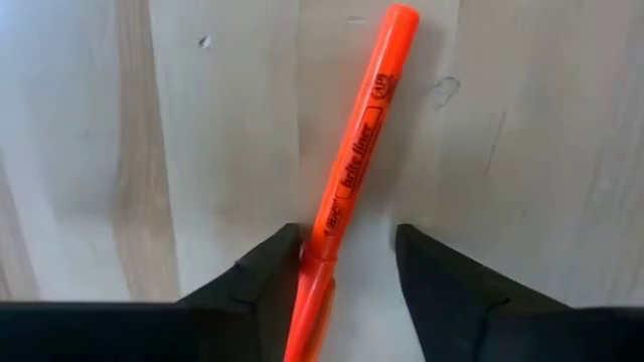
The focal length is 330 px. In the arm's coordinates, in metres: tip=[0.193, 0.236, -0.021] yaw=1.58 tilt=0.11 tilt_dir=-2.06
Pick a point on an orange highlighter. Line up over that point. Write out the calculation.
Orange highlighter: pixel (354, 165)
Spot straight below the gripper: (354, 240)
Error right in the image: about -0.001 m
Error up in the image: about 0.029 m
Image right, in the arm's axes = (cos(yaw), sin(yaw)) = (cos(1.58), sin(1.58)) = (-0.009, 1.000)
Image up, in the arm's axes = (-sin(yaw), cos(yaw)) = (-1.000, -0.009)
Move = error right * image right + error up * image up = -0.001 * (-0.009, 1.000) + 0.029 * (-1.000, -0.009) = (-0.029, -0.001) m
New position = tip + move = (0.193, 0.236) + (-0.029, -0.001) = (0.164, 0.235) m
Length of the move = sqrt((-0.029)^2 + (-0.001)^2) = 0.029 m
Lined up to begin with (within 0.02 m)? 0.029 >= 0.02, so no
